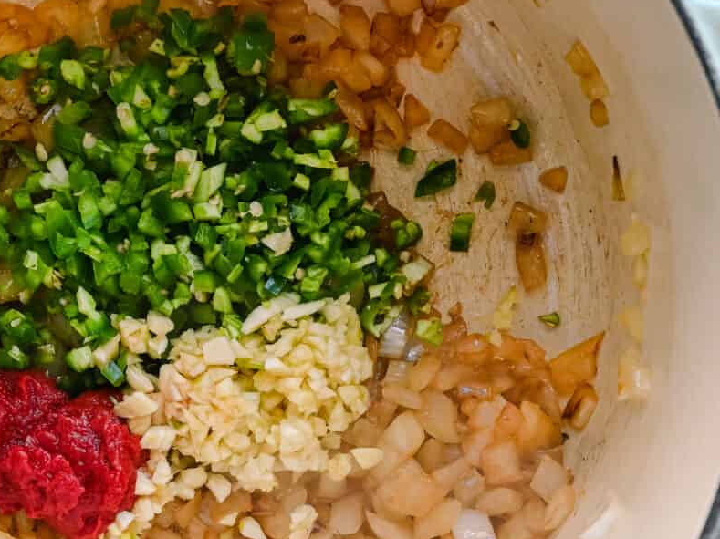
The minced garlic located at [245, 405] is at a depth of 44.8 cm.
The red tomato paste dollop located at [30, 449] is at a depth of 44.1 cm.
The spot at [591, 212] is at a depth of 44.9 cm.
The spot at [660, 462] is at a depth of 40.5 cm.
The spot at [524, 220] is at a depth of 46.4 cm.
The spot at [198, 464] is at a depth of 46.0 cm.
